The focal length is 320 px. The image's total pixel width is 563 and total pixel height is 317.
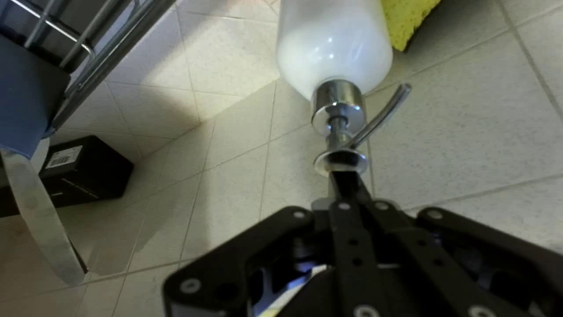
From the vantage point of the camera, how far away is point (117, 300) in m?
0.384

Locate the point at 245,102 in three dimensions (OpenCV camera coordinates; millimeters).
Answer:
(-48, -73, 411)

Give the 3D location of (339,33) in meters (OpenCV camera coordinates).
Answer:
(0.031, -0.070, 0.179)

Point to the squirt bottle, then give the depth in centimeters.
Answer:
(334, 44), 18.0 centimeters

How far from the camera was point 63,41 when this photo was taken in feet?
0.997

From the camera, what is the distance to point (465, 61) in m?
0.225

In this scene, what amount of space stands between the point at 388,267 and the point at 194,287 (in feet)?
0.183

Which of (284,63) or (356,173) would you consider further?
(284,63)

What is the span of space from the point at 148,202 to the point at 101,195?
122 mm

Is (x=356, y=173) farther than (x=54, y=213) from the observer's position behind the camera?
No

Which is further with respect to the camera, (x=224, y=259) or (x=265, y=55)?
(x=265, y=55)

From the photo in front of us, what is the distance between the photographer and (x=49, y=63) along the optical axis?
12.49 inches

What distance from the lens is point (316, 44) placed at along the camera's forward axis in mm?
182

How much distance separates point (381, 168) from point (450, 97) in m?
0.066

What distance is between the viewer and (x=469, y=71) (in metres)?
0.220

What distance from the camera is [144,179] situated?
1.671ft

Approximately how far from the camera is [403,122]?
23.7 centimetres

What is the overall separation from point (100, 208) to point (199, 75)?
34.1 centimetres
